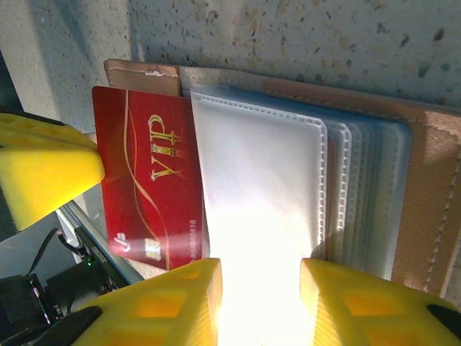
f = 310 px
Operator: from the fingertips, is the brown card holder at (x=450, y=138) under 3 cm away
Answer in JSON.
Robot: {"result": false}
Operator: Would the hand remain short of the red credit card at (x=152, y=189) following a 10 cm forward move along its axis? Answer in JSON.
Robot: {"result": false}
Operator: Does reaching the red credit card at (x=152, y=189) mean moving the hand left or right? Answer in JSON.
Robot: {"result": "left"}
